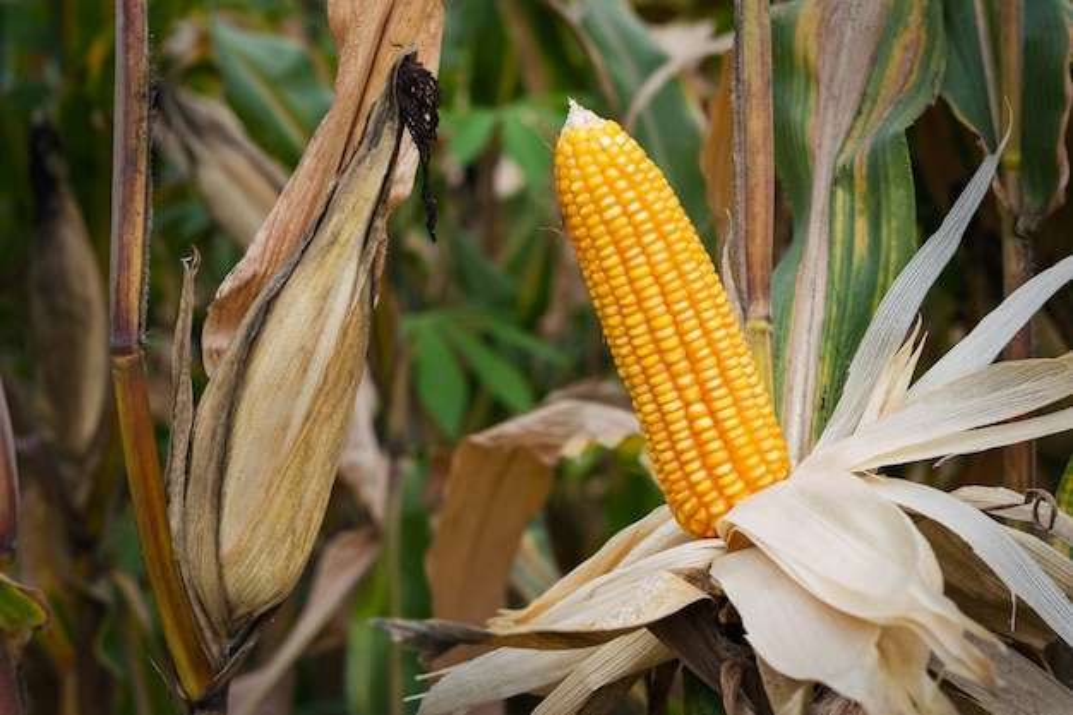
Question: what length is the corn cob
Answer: Roughly 176 millimeters.

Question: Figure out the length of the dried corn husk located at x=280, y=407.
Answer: Roughly 251 millimeters.

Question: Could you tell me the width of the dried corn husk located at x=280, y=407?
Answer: Roughly 70 millimeters.

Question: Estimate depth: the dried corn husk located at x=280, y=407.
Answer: Roughly 734 millimeters.

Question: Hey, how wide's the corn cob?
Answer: Roughly 51 millimeters.

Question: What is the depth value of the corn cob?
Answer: Roughly 736 millimeters.

